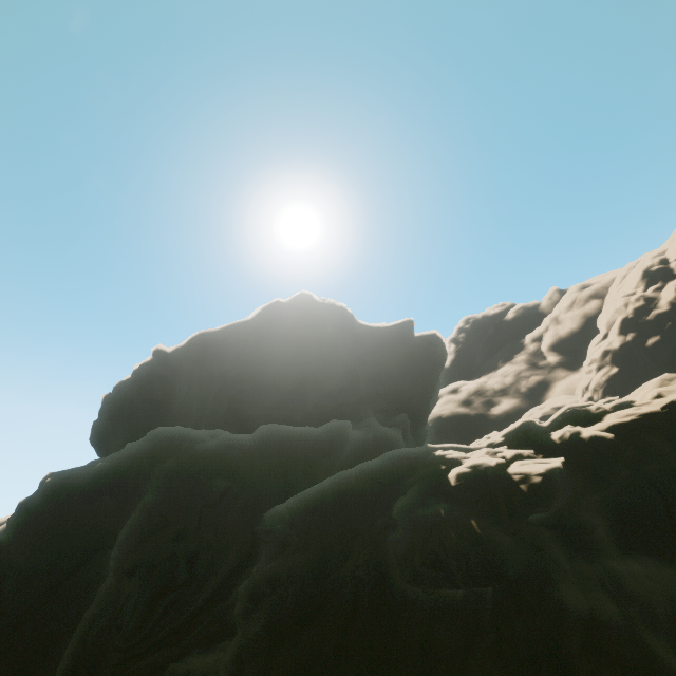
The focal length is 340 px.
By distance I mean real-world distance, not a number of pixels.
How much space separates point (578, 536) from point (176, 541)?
56.9 feet

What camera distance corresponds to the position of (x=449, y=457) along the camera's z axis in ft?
52.2

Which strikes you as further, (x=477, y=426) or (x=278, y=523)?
(x=477, y=426)

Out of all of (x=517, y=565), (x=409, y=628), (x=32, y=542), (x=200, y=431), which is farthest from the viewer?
(x=200, y=431)

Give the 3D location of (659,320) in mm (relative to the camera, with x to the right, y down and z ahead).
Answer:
(47965, -2599, 50406)

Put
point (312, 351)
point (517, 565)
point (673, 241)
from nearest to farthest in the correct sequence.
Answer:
point (517, 565)
point (312, 351)
point (673, 241)

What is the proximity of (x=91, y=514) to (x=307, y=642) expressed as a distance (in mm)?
12772

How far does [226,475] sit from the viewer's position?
1873 cm

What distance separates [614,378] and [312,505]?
2327 inches

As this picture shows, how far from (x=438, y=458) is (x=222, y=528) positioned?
11.5 m

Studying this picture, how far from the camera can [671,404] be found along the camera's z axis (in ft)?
48.0

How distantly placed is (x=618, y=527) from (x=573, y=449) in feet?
11.1

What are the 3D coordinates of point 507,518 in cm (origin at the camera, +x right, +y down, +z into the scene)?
(637, 676, 1270)

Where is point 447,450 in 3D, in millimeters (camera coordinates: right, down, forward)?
(5781, 5949, 17875)

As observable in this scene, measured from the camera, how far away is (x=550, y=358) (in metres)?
75.8

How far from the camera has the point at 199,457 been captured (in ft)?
62.7

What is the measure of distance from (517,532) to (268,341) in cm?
3148

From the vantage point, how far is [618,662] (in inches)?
363

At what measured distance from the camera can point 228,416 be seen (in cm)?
3497

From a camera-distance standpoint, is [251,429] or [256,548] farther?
[251,429]

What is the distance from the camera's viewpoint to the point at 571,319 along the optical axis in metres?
74.5

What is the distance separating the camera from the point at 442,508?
514 inches

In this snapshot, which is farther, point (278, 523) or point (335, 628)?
point (278, 523)
